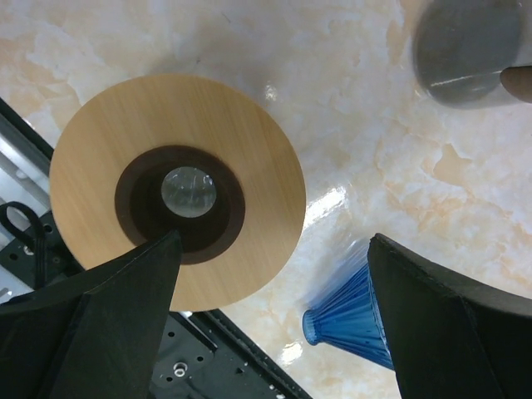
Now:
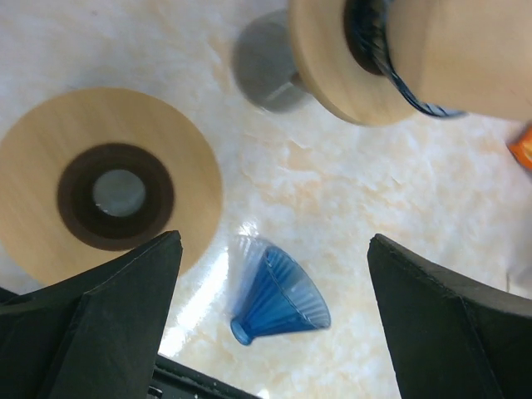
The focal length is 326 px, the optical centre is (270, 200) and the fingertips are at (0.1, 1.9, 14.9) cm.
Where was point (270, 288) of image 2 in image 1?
[360, 296]
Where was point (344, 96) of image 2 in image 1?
out of view
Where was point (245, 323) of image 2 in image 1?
[318, 321]
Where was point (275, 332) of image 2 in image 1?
[346, 347]
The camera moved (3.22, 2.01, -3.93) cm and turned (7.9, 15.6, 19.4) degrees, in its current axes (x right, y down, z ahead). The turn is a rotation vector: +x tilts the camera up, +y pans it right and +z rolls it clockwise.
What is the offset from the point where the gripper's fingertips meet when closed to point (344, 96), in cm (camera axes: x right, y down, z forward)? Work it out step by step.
Same point in image 1: out of view, so can't triangulate
Depth by eye ~ 19.0 cm
Right of the camera = (x - centre x) * depth / focal length = (344 - 270) * 19.0 / 326 = 4.3 cm
Down from the camera = (y - centre y) * depth / focal length = (96 - 200) * 19.0 / 326 = -6.1 cm
Offset = (right, down, depth) - fingertips = (4.3, -6.1, 19.0) - (0.1, 1.9, 14.9) = (4.2, -8.0, 4.1) cm
Between the fingers? no
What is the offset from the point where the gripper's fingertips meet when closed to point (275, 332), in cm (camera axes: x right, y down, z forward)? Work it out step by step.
Same point in image 1: (346, 347)
Lens distortion: small
With the camera's turn undone = (346, 347) rotated by (-7.9, -15.6, -19.4) degrees = (312, 375)
Shift in y = 375 - 332 = 43 px
Pixels from centre = 375 - 200 = 175 px
Depth = (focal length * move down - pixels from centre * move ahead) / shift = (326 * 2.01 - 175 * (-3.93)) / 43 = (655.26 - (-687.75)) / 43 = 1343.01 / 43 = 31.2 cm
Right of the camera = (x - centre x) * depth / focal length = (275 - 270) * 31.2 / 326 = 0.5 cm
Down from the camera = (y - centre y) * depth / focal length = (332 - 200) * 31.2 / 326 = 12.6 cm
Offset = (right, down, depth) - fingertips = (0.5, 12.6, 31.2) - (0.1, 1.9, 14.9) = (0.4, 10.7, 16.3) cm
Between the fingers? no
